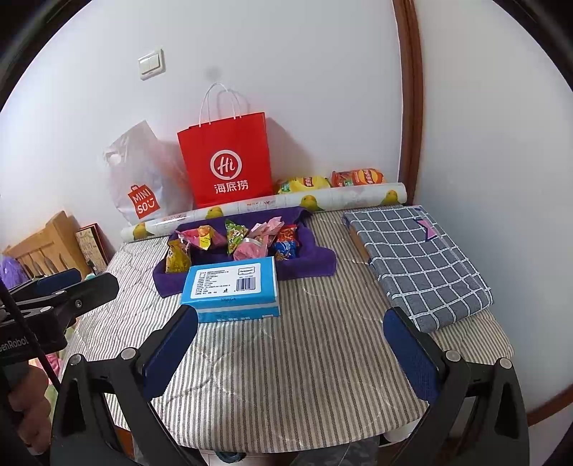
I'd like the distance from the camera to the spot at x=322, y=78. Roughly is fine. 0.51 metres
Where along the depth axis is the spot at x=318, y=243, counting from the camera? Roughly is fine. 0.50 metres
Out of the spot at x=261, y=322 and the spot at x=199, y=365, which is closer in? the spot at x=199, y=365
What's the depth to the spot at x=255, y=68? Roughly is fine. 0.47 metres
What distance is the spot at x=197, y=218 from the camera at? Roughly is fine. 0.55 metres
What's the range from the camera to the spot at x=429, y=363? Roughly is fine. 0.06 metres
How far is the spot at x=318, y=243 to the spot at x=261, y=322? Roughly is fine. 0.23 metres
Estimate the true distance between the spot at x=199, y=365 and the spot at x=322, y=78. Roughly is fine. 0.75 metres
